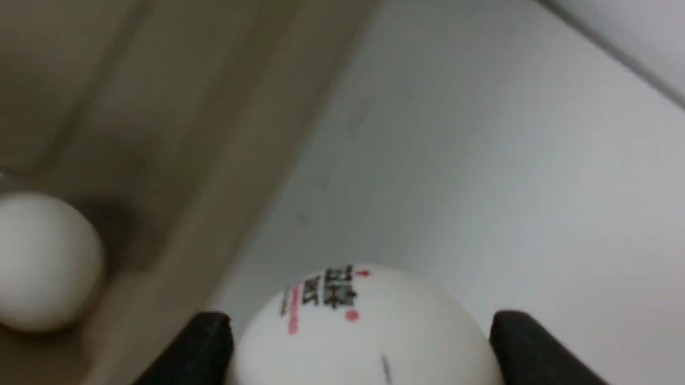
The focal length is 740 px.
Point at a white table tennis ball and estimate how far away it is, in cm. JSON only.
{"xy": [365, 373], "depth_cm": 9.4}
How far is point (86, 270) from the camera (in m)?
0.219
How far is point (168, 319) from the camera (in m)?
0.164
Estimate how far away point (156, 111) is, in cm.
25.0
